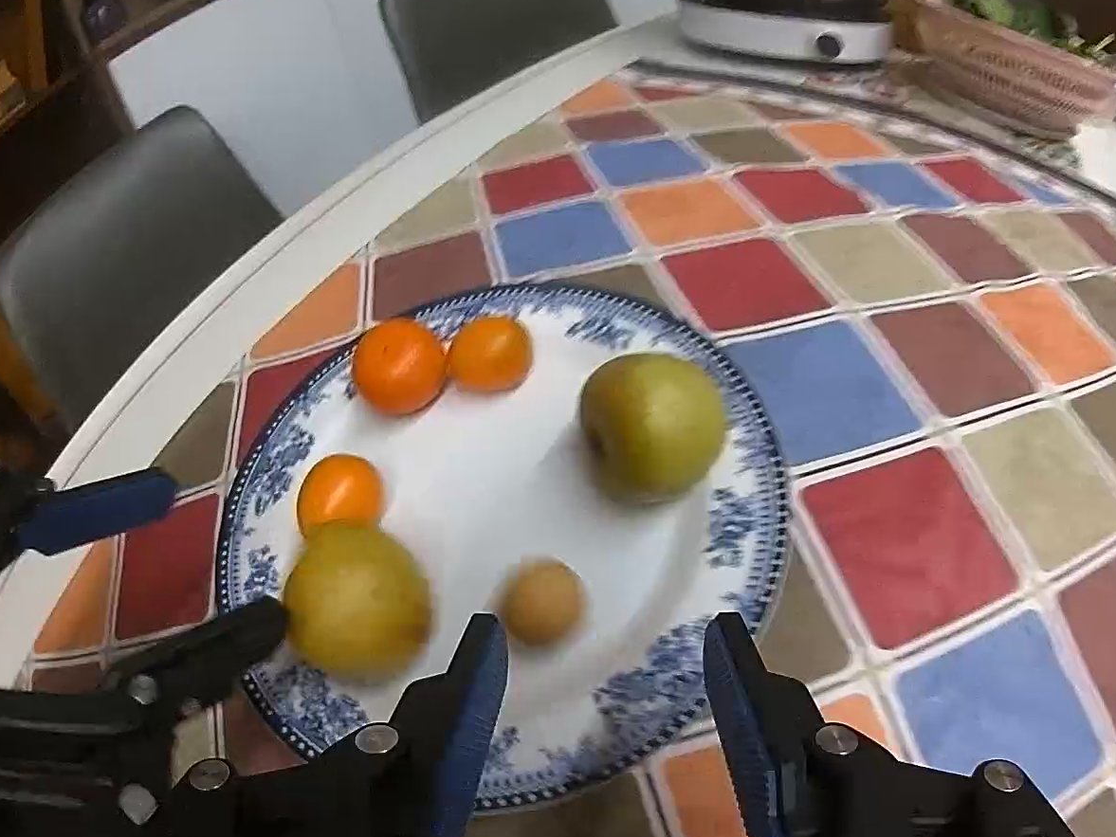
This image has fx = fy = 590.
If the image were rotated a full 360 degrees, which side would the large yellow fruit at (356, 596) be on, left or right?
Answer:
Left
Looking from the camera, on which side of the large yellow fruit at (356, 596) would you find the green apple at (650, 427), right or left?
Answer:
Right
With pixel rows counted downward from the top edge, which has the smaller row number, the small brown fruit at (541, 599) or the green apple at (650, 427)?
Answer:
The green apple
